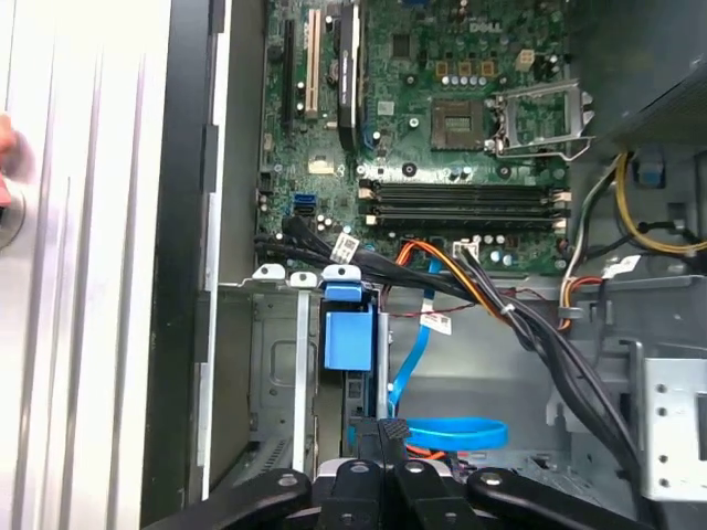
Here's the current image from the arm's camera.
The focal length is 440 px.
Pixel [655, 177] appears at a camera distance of 35 centimetres.
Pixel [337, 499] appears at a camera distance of 10 centimetres.
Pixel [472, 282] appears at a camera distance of 29 centimetres.
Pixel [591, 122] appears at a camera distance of 32 centimetres.
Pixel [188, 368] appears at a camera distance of 19 centimetres.
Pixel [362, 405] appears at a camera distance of 20 centimetres.
